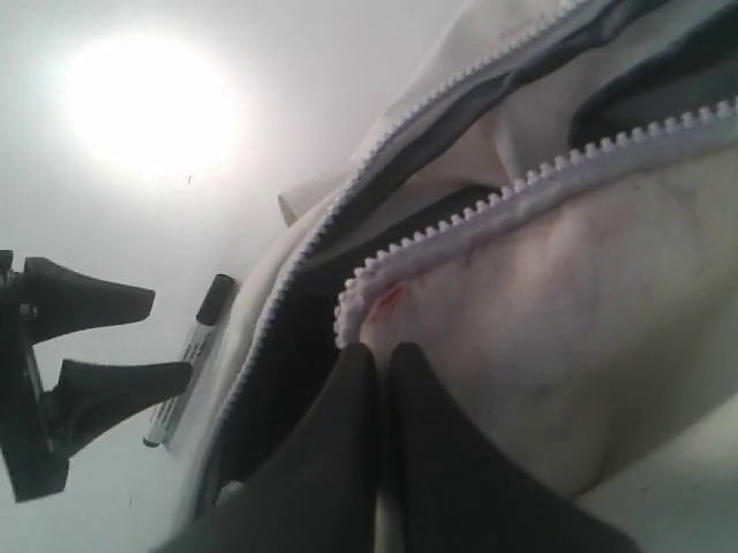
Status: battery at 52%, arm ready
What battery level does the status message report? 52%
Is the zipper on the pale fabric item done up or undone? Undone
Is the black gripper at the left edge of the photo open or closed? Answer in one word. Open
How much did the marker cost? Can't tell from the photo
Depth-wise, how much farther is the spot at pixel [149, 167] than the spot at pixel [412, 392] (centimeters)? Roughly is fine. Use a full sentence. The front-to-back separation from the spot at pixel [412, 392] back to the spot at pixel [149, 167] is 36 cm.
